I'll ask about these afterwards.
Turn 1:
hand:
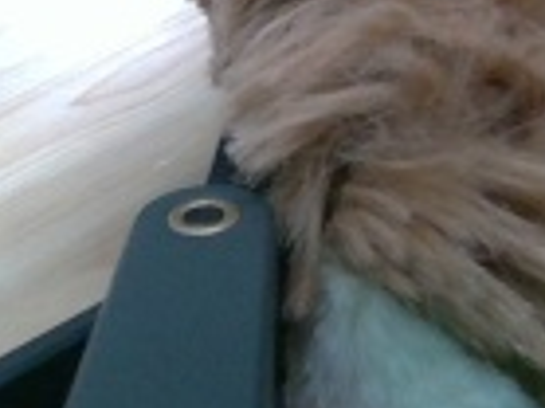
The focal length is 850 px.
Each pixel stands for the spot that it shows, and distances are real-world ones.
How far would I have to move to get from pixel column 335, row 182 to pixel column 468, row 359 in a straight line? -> 2.0 centimetres
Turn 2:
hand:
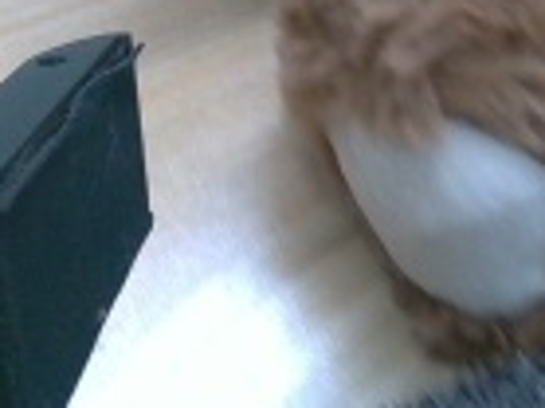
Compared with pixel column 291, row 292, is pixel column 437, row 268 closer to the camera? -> Yes
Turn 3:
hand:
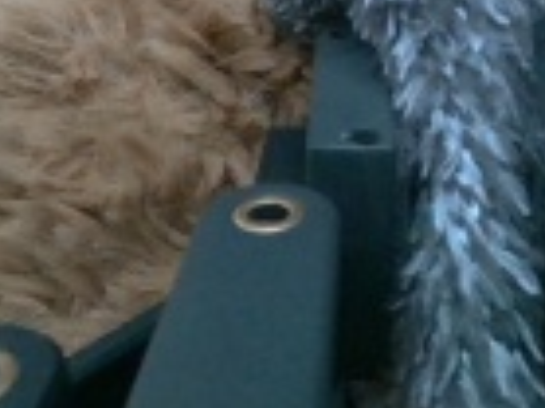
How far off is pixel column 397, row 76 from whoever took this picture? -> 8.9 centimetres
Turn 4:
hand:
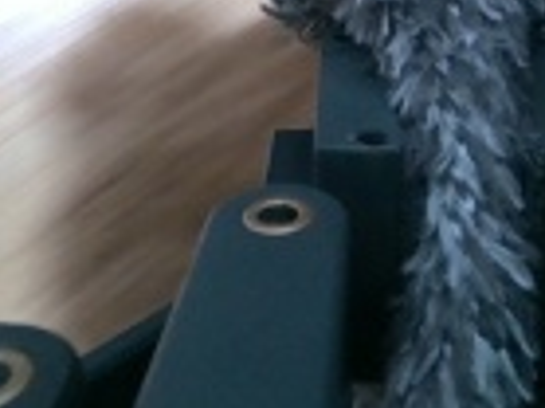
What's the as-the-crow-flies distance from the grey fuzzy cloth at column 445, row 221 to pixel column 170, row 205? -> 17.8 centimetres
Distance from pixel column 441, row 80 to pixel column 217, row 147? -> 17.9 centimetres
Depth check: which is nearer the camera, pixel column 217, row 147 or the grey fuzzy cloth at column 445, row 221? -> The grey fuzzy cloth at column 445, row 221
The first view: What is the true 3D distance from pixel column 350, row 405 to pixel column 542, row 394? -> 1.6 centimetres
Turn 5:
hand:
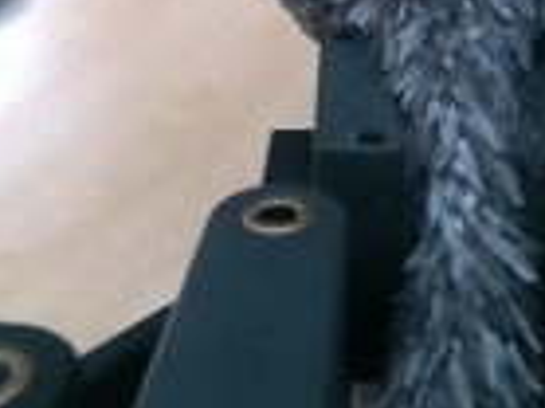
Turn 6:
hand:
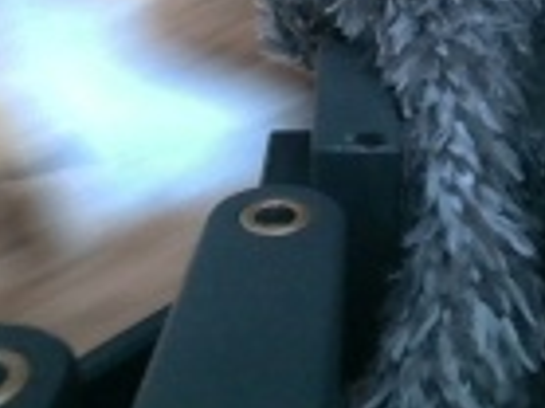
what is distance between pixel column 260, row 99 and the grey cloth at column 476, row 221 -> 15.9 centimetres
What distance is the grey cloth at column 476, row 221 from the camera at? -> 8.3 centimetres
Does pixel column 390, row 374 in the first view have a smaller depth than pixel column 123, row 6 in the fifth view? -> Yes
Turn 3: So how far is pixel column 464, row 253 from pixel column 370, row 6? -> 3.0 centimetres
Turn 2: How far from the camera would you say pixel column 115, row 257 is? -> 10.0 centimetres
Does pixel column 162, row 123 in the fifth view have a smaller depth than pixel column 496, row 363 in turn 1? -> No
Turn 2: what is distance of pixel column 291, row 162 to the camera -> 19.7 centimetres
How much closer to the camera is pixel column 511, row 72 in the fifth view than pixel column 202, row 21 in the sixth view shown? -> 15.8 centimetres
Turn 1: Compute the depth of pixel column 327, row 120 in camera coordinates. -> 7.9 centimetres
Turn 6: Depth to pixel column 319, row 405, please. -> 5.8 centimetres
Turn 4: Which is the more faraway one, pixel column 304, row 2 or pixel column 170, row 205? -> Pixel column 170, row 205
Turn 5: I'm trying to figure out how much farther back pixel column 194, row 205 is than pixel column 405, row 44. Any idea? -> 23.5 centimetres
